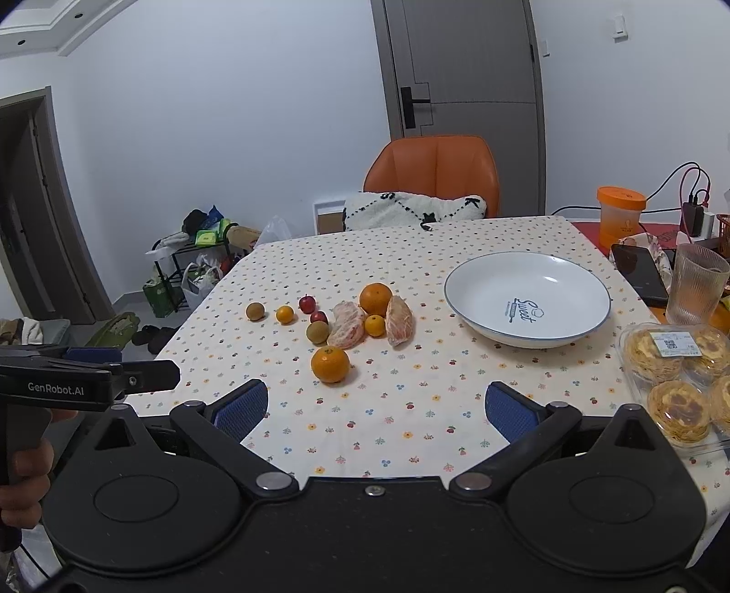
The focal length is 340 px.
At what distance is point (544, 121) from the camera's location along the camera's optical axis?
1576 millimetres

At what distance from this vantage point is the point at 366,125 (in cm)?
171.4

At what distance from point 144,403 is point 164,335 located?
176.1 cm

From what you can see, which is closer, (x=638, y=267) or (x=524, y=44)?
(x=638, y=267)

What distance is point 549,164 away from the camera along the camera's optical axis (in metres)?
1.66

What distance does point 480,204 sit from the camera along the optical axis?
983 millimetres

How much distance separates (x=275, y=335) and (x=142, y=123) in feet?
7.53

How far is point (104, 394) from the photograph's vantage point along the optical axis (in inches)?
5.25

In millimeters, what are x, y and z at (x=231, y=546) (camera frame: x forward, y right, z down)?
(38, -22, 37)

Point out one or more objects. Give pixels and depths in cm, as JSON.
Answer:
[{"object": "white bowl", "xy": [461, 292], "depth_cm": 42.8}]

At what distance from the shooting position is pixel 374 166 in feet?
3.79

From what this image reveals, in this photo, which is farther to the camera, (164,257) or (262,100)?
(164,257)

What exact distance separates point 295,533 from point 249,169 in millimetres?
2141

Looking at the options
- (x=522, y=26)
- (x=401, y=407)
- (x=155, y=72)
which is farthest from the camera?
(x=155, y=72)

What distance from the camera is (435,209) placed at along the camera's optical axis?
3.463 feet

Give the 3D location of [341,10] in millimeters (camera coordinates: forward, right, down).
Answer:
(1356, -189, -1597)

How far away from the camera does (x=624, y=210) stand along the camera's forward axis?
477 mm

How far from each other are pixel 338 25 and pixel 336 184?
3.152ft
